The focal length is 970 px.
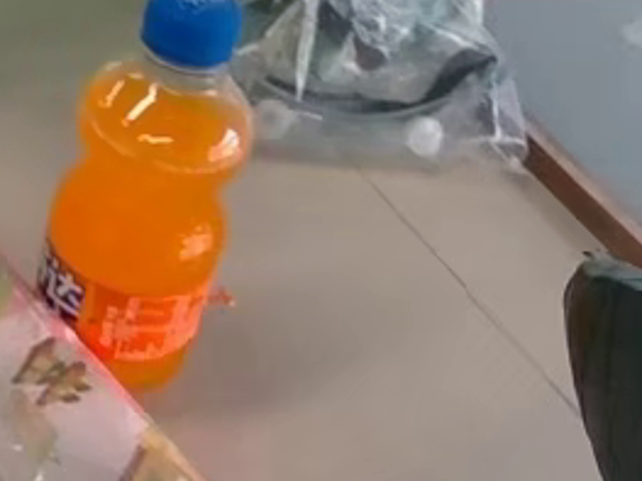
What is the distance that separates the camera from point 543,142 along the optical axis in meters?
0.544

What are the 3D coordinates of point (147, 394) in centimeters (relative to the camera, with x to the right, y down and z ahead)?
(-6.3, 5.6, 34.8)

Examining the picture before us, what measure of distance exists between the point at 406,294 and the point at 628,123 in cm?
21.8

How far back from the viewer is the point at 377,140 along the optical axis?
499 mm

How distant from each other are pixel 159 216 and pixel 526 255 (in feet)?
0.821

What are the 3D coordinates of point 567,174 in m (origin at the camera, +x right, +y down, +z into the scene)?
(0.126, -0.035, 0.529)

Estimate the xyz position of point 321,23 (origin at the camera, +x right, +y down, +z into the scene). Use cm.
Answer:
(0.0, -10.5, 47.2)

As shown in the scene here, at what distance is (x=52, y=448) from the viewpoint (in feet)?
0.845

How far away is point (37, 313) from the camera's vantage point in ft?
0.988

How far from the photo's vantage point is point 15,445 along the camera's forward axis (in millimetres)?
254

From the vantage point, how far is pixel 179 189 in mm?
287

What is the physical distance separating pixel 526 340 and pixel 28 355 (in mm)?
238

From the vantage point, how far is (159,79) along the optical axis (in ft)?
0.908

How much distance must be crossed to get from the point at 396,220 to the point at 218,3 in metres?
0.229

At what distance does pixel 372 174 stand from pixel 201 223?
0.714ft

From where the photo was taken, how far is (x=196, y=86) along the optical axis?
0.278 m

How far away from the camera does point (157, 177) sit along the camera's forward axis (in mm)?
283
